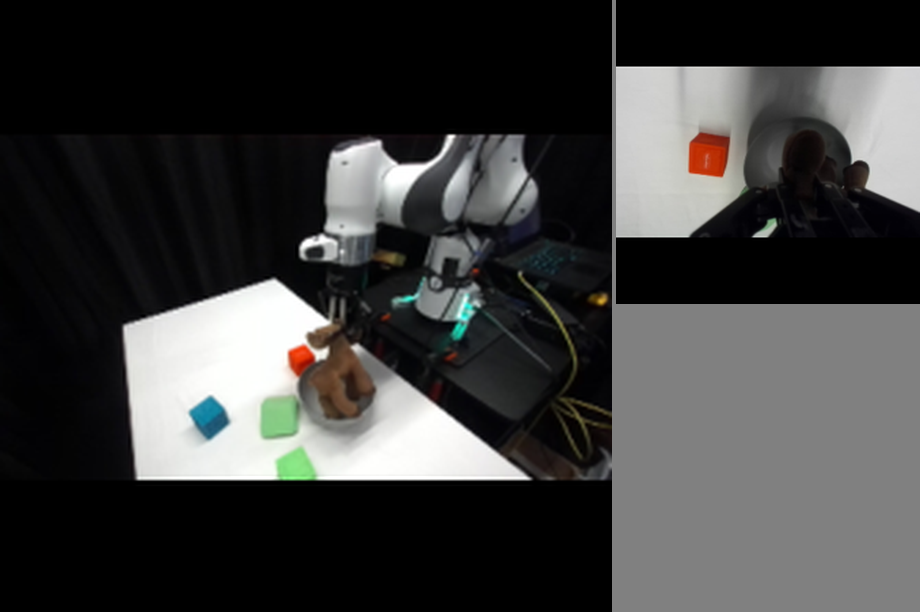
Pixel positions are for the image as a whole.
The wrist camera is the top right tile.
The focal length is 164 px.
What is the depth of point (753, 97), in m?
0.277
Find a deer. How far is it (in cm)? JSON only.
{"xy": [805, 152], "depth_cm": 13.6}
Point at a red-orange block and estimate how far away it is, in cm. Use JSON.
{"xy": [708, 154], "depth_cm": 25.7}
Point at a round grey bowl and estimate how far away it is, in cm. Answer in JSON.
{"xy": [761, 145], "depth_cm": 29.5}
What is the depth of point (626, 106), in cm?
26.9
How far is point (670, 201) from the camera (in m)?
0.343
